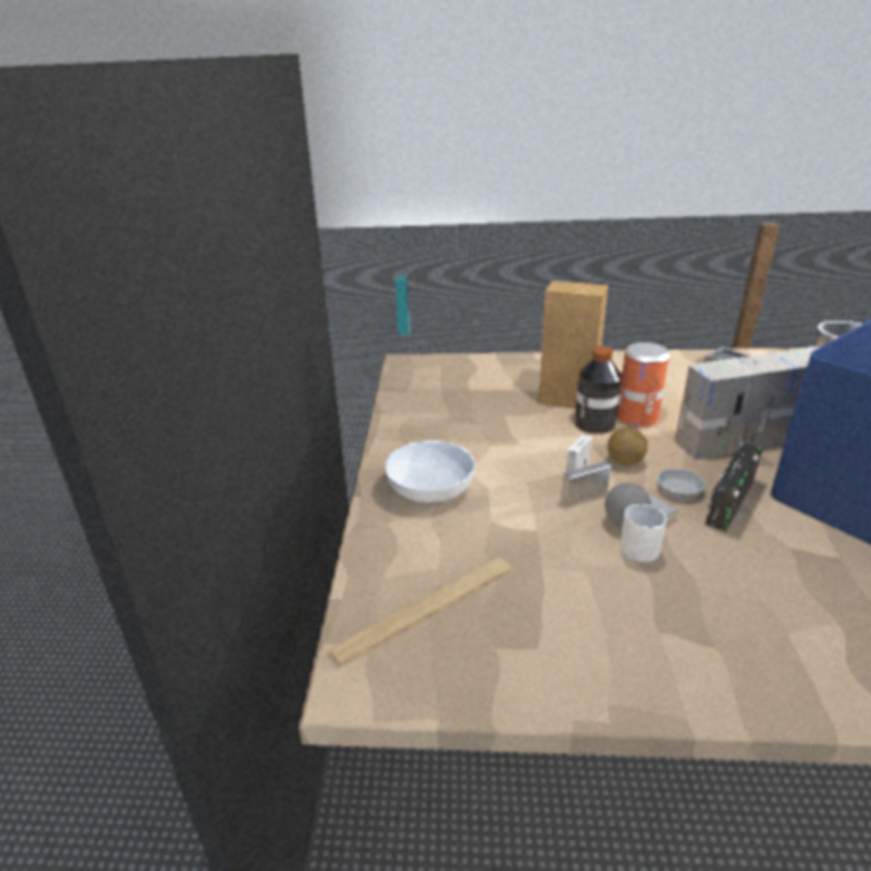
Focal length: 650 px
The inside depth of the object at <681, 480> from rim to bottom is 12mm.
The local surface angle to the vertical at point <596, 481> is 1 deg.
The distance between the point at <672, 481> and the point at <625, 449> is 77mm.
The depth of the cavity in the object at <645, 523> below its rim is 49mm.
